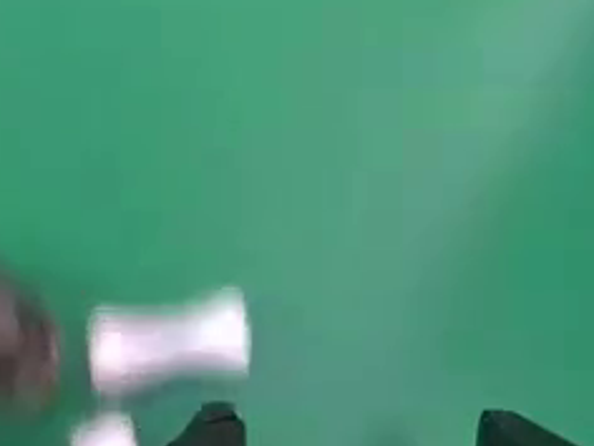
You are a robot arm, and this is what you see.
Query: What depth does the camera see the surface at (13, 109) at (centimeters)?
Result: I'd estimate 14.7 centimeters.
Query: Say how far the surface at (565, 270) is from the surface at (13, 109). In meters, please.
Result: Best guess: 0.105 meters.
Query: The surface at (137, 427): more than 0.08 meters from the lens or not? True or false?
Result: True
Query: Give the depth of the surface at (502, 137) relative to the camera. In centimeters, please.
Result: That's 16.4 centimeters.
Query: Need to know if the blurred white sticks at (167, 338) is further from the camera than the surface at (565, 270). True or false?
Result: False
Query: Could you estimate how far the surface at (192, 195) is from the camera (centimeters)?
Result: Close to 14.6 centimeters.
